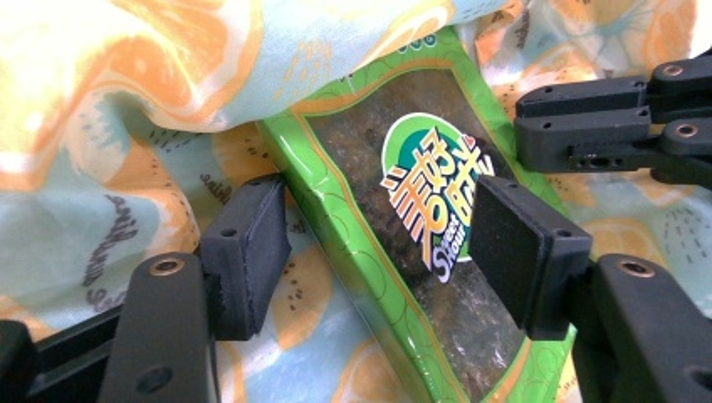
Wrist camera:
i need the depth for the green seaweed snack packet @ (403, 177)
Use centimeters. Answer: 11.8 cm.
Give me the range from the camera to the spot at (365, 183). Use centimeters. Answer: 11.1 cm.
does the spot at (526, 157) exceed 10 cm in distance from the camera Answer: Yes.
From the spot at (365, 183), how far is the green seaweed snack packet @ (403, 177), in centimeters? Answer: 1.5 cm.
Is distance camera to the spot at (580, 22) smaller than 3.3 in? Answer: No.
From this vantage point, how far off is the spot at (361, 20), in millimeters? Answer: 88 mm.
